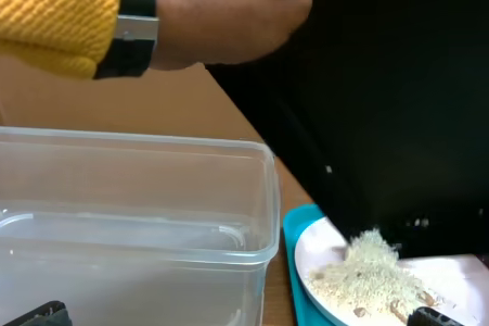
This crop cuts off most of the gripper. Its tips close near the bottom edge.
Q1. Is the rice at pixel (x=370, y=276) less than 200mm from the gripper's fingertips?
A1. no

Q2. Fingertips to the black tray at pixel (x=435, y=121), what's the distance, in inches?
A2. It measures 7.5in.

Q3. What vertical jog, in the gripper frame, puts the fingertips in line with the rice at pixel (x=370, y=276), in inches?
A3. It's 5.8in down.

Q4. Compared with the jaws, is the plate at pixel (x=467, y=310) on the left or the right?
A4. Looks like right.

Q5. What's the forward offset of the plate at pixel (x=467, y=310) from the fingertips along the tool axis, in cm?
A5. Around 16.4cm forward.

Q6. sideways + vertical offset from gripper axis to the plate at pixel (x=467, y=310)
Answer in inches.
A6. The gripper should go 7.9in right and 6.1in down.

